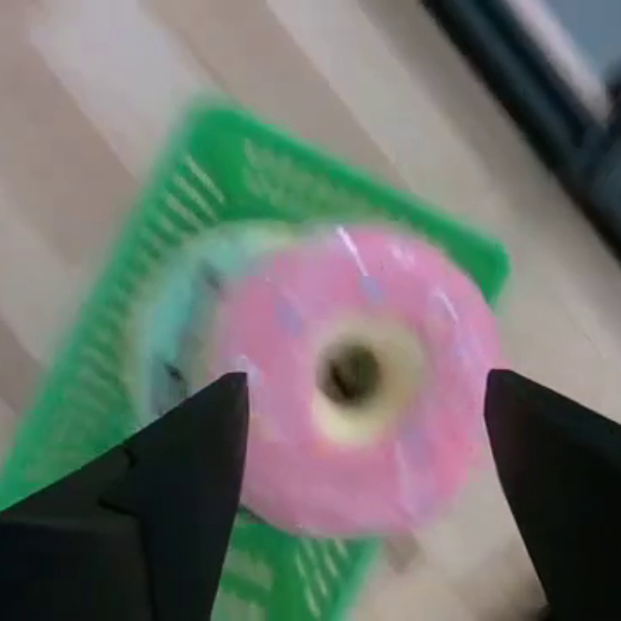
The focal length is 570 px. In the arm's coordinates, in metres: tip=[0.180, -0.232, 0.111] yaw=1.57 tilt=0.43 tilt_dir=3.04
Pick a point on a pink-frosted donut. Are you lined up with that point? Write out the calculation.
Pink-frosted donut: pixel (356, 373)
Where the gripper would land: (361, 388)
Gap right in the image ≈ -0.002 m
Gap up in the image ≈ 0.003 m
Image right, in the arm's axes = (cos(yaw), sin(yaw)) = (cos(1.57), sin(1.57)) = (0.001, 1.000)
Image up, in the arm's axes = (-sin(yaw), cos(yaw)) = (-1.000, 0.001)
Move = gap right · image right + gap up · image up = -0.002 · (0.001, 1.000) + 0.003 · (-1.000, 0.001) = (-0.003, -0.002) m
Goal = tip + move = (0.180, -0.232) + (-0.003, -0.002) = (0.177, -0.234) m
Distance to move = √((-0.003)² + (-0.002)²) = 0.004 m
Lined up (within 0.02 m)? 0.004 < 0.02, so yes
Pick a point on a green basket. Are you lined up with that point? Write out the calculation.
Green basket: pixel (123, 328)
Where the gripper would land: (361, 388)
Gap right in the image ≈ -0.070 m
Gap up in the image ≈ 0.015 m
Image right, in the arm's axes = (cos(yaw), sin(yaw)) = (cos(1.57), sin(1.57)) = (0.001, 1.000)
Image up, in the arm's axes = (-sin(yaw), cos(yaw)) = (-1.000, 0.001)
Move = gap right · image right + gap up · image up = -0.070 · (0.001, 1.000) + 0.015 · (-1.000, 0.001) = (-0.015, -0.070) m
Goal = tip + move = (0.180, -0.232) + (-0.015, -0.070) = (0.165, -0.302) m
Distance to move = √((-0.015)² + (-0.070)²) = 0.072 m
Lined up (within 0.02 m)? 0.072 ≥ 0.02, so no
